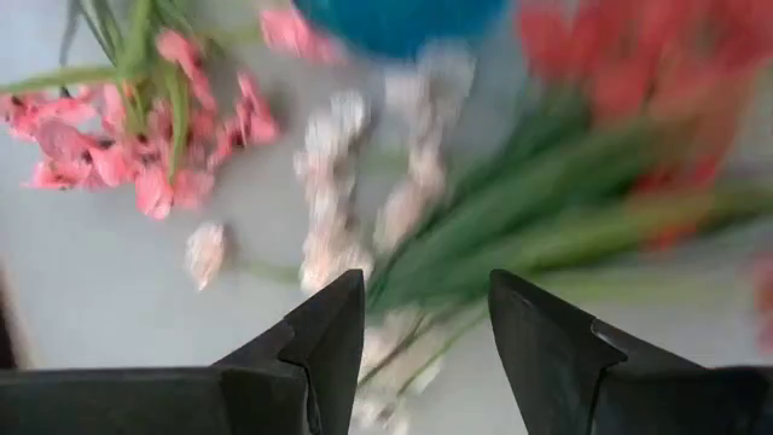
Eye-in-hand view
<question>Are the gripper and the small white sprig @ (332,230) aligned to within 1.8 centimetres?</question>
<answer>No</answer>
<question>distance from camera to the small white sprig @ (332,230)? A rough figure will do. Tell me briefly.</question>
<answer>Estimated at 19 centimetres.</answer>
